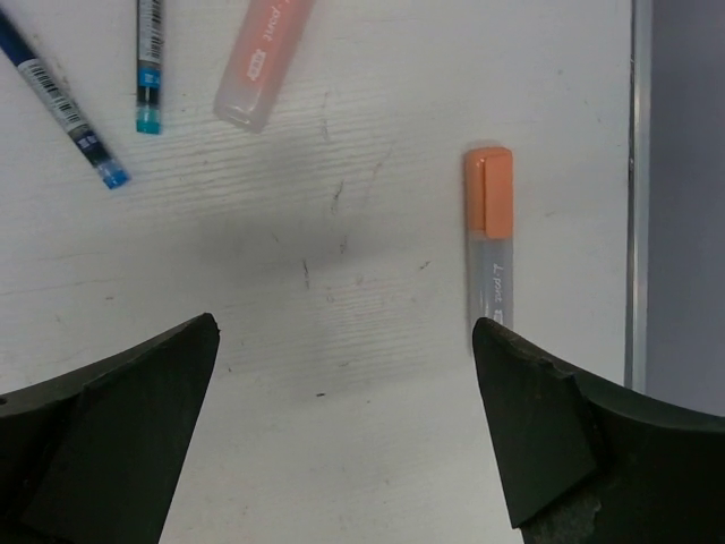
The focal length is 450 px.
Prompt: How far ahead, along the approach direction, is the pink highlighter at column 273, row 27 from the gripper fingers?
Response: 12.3 centimeters

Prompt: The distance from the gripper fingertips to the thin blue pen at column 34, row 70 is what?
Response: 16.9 centimeters

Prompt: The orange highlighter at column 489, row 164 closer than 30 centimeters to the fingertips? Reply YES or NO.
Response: YES

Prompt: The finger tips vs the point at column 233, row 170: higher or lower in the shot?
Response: lower

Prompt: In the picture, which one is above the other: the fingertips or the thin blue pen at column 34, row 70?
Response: the thin blue pen at column 34, row 70

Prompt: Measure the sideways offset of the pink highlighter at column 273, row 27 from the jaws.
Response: left 3.3 centimeters

